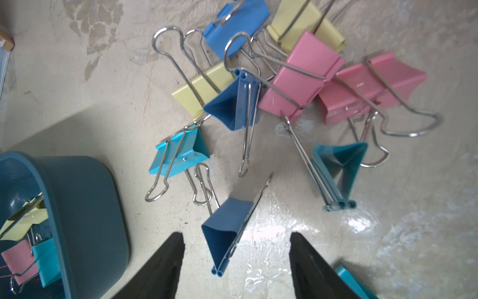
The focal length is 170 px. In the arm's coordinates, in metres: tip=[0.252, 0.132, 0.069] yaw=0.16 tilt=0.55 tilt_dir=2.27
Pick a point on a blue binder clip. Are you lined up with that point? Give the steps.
Blue binder clip: pixel (347, 163)
Where the gripper would land: (246, 226)
Error right in the picture: about 0.059 m
Error up in the picture: about 0.042 m
Picture right, in the arm's axes = (cos(yaw), sin(yaw)) = (cos(0.16), sin(0.16)) = (0.987, 0.159)
Picture up, in the arm's axes = (-sin(yaw), cos(yaw)) = (-0.159, 0.987)
Move = error right * picture right + error up * picture up = 0.059 * (0.987, 0.159) + 0.042 * (-0.159, 0.987) = (0.052, 0.051) m
New position = tip + move = (0.252, 0.132) + (0.052, 0.051) = (0.304, 0.183) m
Distance to move = sqrt(0.052^2 + 0.051^2) = 0.073 m
Lined up (within 0.02 m)? 0.073 >= 0.02, so no
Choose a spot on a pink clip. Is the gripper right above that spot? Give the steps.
Pink clip: pixel (311, 56)
Where the gripper would land: (246, 226)
Error right in the picture: about 0.040 m
Error up in the picture: about 0.103 m
Picture right, in the arm's axes = (cos(yaw), sin(yaw)) = (cos(0.16), sin(0.16)) = (0.987, 0.159)
Picture up, in the arm's axes = (-sin(yaw), cos(yaw)) = (-0.159, 0.987)
Move = error right * picture right + error up * picture up = 0.040 * (0.987, 0.159) + 0.103 * (-0.159, 0.987) = (0.023, 0.108) m
New position = tip + move = (0.252, 0.132) + (0.023, 0.108) = (0.275, 0.240) m
Distance to move = sqrt(0.023^2 + 0.108^2) = 0.110 m
Lined up (within 0.02 m)? 0.110 >= 0.02, so no
